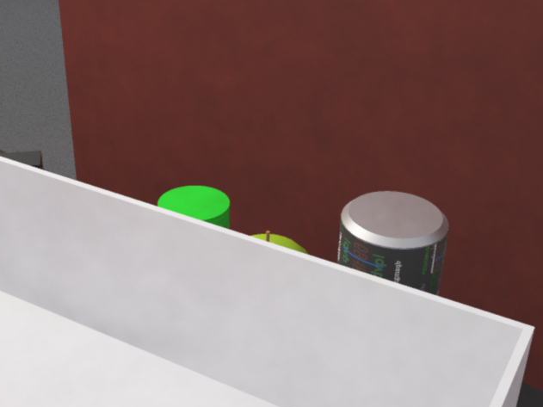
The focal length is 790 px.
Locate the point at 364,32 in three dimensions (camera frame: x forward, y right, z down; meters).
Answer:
(0.888, 0.105, -0.193)

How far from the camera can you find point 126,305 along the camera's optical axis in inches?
21.24

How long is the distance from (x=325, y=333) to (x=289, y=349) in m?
0.032

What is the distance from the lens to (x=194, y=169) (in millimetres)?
1148

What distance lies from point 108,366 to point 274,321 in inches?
5.21

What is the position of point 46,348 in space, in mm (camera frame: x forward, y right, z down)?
(550, -156, 101)

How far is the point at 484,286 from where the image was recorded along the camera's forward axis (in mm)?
923

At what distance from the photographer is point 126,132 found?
1208mm

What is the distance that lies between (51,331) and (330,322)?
0.222 metres

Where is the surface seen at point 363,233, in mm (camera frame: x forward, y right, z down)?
(470, 55, 18)

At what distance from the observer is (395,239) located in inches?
18.24

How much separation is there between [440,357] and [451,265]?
526mm

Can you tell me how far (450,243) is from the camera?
36.56 inches

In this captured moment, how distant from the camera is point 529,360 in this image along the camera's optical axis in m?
0.925

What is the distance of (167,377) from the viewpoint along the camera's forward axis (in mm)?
529

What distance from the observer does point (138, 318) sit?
0.539m
